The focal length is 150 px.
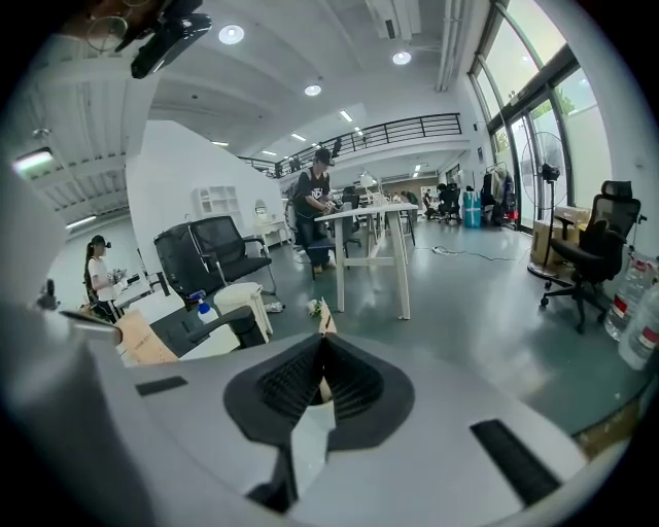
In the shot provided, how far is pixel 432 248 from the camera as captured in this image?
6.991ft

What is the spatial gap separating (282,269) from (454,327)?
7.569 feet

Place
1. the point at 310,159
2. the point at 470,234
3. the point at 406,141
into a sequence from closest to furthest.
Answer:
the point at 470,234
the point at 406,141
the point at 310,159

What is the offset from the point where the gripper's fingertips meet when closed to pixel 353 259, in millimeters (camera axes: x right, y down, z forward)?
(169, -51, 882)

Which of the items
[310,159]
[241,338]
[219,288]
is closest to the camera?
[241,338]

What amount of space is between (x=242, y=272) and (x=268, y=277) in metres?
0.994

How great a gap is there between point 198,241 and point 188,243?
32.04 inches

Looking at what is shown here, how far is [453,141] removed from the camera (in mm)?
3245

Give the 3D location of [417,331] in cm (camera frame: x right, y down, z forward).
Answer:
(55.1, 44.8, 83.4)

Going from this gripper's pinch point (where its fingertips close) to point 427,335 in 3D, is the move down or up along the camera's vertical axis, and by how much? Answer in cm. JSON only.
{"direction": "down", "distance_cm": 40.3}

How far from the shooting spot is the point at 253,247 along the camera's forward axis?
12.629 feet

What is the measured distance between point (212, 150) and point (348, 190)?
338.5 centimetres

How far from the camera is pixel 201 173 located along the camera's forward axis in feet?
8.314

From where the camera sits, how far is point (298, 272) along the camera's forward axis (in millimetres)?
2188

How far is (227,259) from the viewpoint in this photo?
1437mm

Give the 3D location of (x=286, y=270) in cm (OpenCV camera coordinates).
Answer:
(-64.9, 16.5, 236.4)

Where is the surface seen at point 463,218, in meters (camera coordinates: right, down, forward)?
(3.654, -1.106, 3.341)

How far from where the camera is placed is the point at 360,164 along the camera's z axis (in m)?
4.937

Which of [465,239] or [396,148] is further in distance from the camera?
[396,148]

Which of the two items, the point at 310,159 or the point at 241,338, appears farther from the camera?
the point at 310,159

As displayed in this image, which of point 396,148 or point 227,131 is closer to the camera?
point 396,148

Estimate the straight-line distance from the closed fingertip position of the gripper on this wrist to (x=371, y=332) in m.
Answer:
0.953

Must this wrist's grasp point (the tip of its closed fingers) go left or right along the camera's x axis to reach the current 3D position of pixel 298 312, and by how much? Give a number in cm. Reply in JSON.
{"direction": "left", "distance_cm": 24.7}

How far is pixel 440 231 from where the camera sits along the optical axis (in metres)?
3.088

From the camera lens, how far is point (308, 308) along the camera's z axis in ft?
4.217

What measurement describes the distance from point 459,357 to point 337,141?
6.855 metres

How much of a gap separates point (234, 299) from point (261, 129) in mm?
7803
